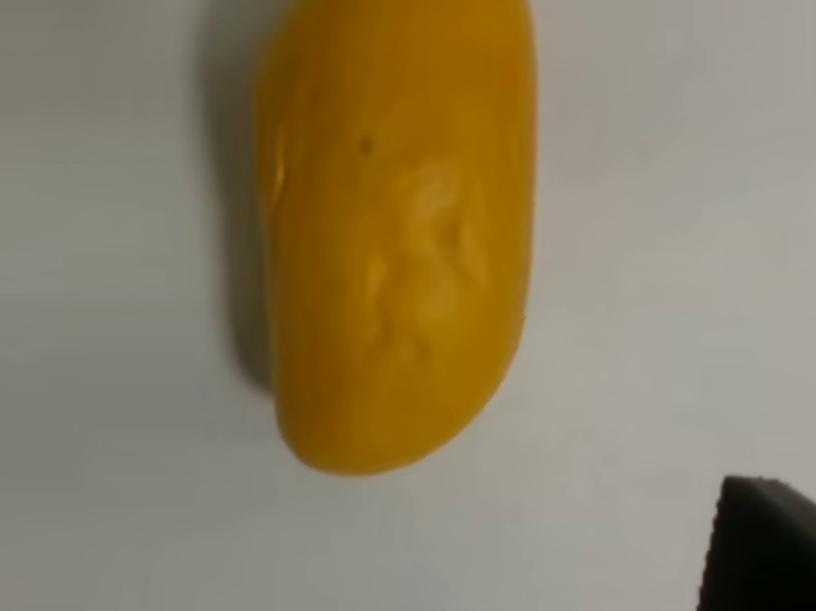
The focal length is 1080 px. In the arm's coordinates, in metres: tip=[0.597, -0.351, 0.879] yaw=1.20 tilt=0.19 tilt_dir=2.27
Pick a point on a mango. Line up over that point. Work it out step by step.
Mango: at (399, 191)
Going straight down, the gripper lands at: (279, 320)
Offset right in the image ≈ 0.023 m
Offset up in the image ≈ 0.028 m
Image right, in the arm's axes = (cos(yaw), sin(yaw)) = (cos(1.20), sin(1.20)) = (0.362, 0.932)
Image up, in the arm's axes = (-sin(yaw), cos(yaw)) = (-0.932, 0.362)
Move = offset right × image right + offset up × image up = 0.023 × (0.362, 0.932) + 0.028 × (-0.932, 0.362) = (-0.018, 0.032) m
New position = tip + move = (0.597, -0.351) + (-0.018, 0.032) = (0.579, -0.319) m
Distance to move = √((-0.018)² + 0.032²) = 0.037 m
Lined up before the move (within 0.02 m)? 0.037 ≥ 0.02, so no
